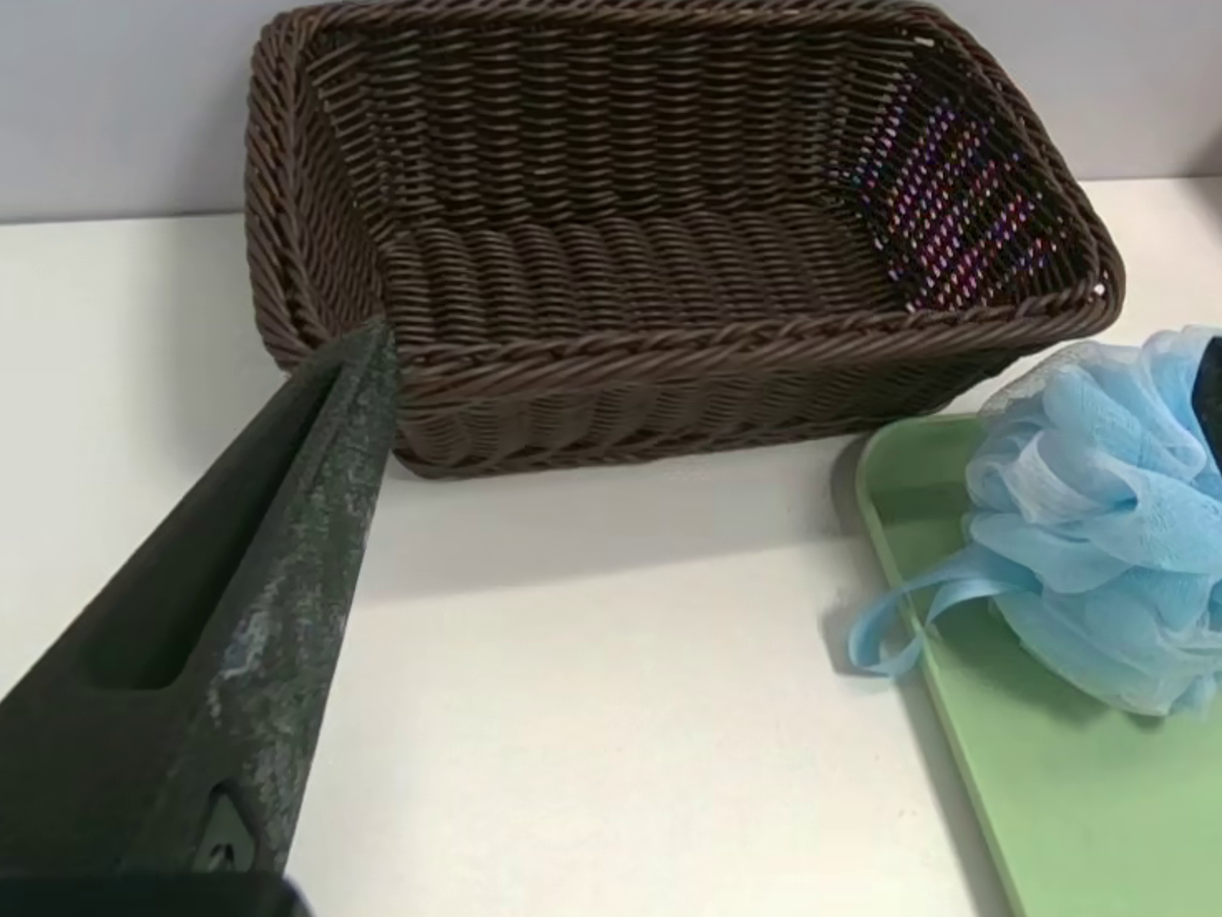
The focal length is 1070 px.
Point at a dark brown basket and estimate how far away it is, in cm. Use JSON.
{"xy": [709, 226], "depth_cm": 50.2}
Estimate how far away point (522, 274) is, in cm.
46.4
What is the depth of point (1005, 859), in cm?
32.7
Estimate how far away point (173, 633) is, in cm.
8.0
